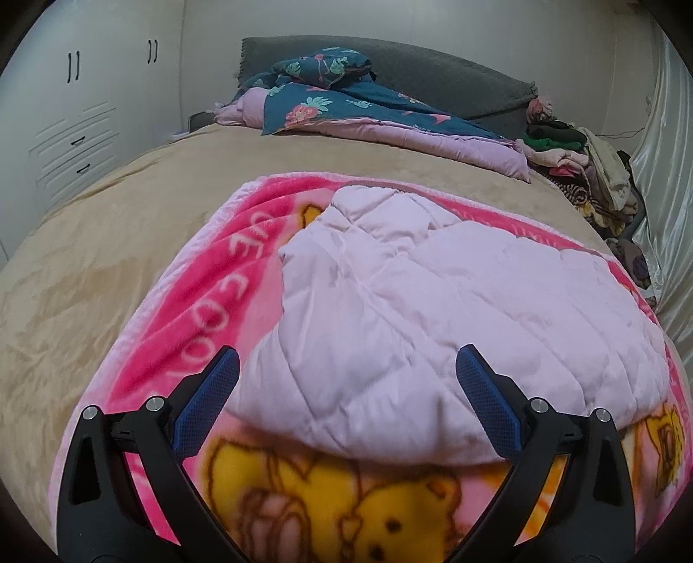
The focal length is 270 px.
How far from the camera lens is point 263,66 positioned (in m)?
1.37

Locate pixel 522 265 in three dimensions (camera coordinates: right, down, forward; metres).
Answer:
(0.166, -0.010, 0.211)

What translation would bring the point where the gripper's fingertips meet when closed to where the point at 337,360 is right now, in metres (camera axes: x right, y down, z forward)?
(-0.004, 0.009, 0.003)

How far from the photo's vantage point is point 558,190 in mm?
1038

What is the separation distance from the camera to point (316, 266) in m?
0.18

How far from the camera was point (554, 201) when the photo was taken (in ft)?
2.74

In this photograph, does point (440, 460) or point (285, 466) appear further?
point (285, 466)

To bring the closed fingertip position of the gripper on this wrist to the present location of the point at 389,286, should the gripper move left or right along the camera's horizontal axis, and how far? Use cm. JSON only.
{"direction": "right", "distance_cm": 3.2}

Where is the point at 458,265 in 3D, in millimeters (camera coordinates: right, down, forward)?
(94, -9, 210)

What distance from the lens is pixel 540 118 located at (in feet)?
4.07

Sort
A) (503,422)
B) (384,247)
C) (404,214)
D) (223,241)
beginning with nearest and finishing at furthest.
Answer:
(503,422) → (384,247) → (404,214) → (223,241)

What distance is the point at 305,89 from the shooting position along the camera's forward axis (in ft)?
3.28

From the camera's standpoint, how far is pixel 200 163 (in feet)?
2.23

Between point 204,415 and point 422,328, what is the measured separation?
132 mm

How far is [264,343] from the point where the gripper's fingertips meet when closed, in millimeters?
50

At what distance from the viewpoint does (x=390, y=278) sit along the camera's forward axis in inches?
7.89

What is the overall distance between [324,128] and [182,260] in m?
0.88

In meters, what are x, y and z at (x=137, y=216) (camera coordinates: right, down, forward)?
(-0.441, -0.126, 0.428)

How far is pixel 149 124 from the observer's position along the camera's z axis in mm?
1497

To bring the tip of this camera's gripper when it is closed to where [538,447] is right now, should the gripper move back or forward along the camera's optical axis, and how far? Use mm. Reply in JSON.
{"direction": "back", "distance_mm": 84}

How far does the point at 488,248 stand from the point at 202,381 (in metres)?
0.25

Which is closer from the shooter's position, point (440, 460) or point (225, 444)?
point (440, 460)

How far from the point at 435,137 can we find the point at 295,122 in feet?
1.91

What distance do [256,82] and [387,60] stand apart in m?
0.87

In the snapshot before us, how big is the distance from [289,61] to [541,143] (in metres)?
1.54

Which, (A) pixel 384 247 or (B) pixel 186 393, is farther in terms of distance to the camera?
(A) pixel 384 247

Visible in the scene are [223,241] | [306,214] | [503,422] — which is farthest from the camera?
[306,214]
